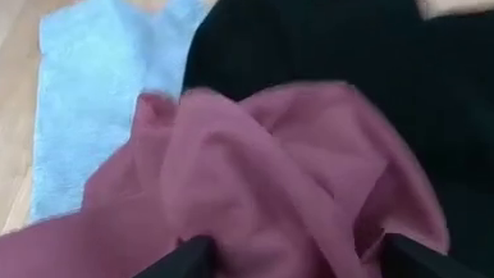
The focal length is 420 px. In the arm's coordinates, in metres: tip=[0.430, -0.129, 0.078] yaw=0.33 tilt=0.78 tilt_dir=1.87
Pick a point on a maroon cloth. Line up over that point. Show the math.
Maroon cloth: at (279, 172)
Where the gripper would land: (293, 248)
Offset right in the image ≈ -0.004 m
Offset up in the image ≈ 0.015 m
Image right, in the arm's axes = (cos(yaw), sin(yaw)) = (cos(0.33), sin(0.33)) = (0.946, 0.324)
Image up, in the arm's axes = (-sin(yaw), cos(yaw)) = (-0.324, 0.946)
Move = offset right · image right + offset up · image up = -0.004 · (0.946, 0.324) + 0.015 · (-0.324, 0.946) = (-0.009, 0.013) m
Goal = tip + move = (0.430, -0.129) + (-0.009, 0.013) = (0.421, -0.116) m
Distance to move = √((-0.009)² + 0.013²) = 0.016 m
Already lined up (within 0.02 m)? 0.016 < 0.02, so yes
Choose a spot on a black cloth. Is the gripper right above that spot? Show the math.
Black cloth: at (466, 77)
Where the gripper would land: (293, 248)
Offset right in the image ≈ 0.073 m
Offset up in the image ≈ 0.073 m
Image right, in the arm's axes = (cos(yaw), sin(yaw)) = (cos(0.33), sin(0.33)) = (0.946, 0.324)
Image up, in the arm's axes = (-sin(yaw), cos(yaw)) = (-0.324, 0.946)
Move = offset right · image right + offset up · image up = 0.073 · (0.946, 0.324) + 0.073 · (-0.324, 0.946) = (0.045, 0.093) m
Goal = tip + move = (0.430, -0.129) + (0.045, 0.093) = (0.475, -0.036) m
Distance to move = √(0.045² + 0.093²) = 0.103 m
Lined up (within 0.02 m)? 0.103 ≥ 0.02, so no
